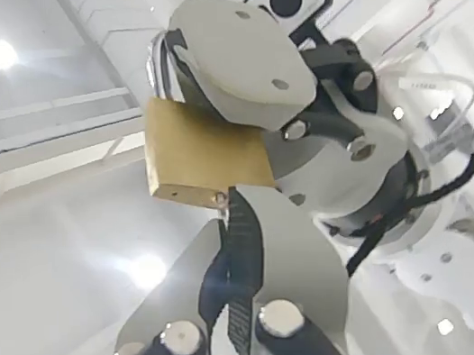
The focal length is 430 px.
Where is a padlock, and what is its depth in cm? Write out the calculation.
Position in the image: (204, 157)
Opposite edges: (145, 144), (273, 174)
Span in the image = √((273 - 145)² + (174 - 144)²) = 131 px
Physical span ≈ 4.2 cm
Distance from the camera = focal length · physical span / span in the image = 430 · 4.2 / 131 = 13.8 cm
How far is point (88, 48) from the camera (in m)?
4.23
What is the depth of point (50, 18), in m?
4.14
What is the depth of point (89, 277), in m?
3.40
